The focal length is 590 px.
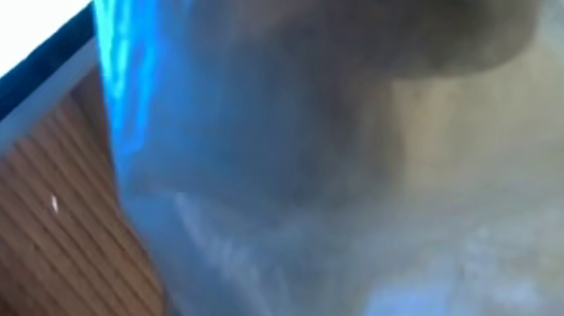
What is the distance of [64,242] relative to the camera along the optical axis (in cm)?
23.2

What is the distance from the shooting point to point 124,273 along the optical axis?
0.263 meters

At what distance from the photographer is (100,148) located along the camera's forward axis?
0.259 metres

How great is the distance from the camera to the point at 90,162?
0.824 feet

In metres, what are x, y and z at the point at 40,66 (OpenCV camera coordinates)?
(-0.049, -0.019, 0.125)

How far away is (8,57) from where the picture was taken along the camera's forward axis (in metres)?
0.119

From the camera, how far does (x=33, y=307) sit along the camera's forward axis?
21.5 centimetres

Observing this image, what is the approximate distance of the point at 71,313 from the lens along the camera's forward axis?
0.232 metres

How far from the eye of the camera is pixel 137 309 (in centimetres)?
26.7

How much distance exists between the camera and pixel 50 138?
0.232m
